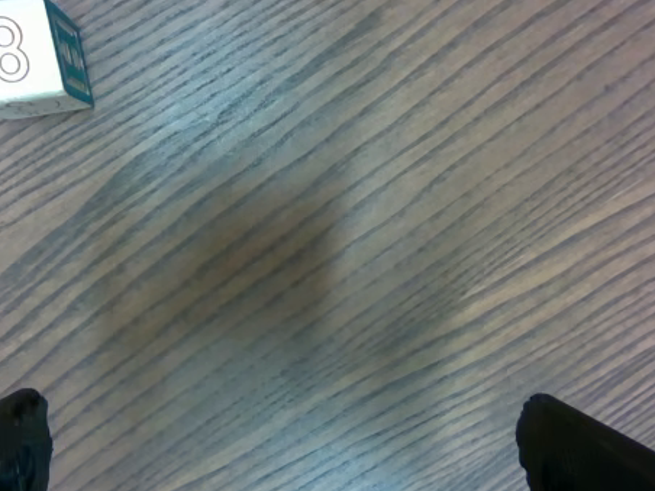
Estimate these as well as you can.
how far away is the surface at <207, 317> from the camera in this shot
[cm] 18.7 centimetres
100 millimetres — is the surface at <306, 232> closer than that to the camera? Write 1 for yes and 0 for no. 0
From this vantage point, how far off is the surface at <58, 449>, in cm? 18.3 centimetres
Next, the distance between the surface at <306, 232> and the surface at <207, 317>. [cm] 5.3 centimetres
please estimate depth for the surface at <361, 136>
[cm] 18.9 centimetres
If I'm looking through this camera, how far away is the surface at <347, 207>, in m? 0.191 metres
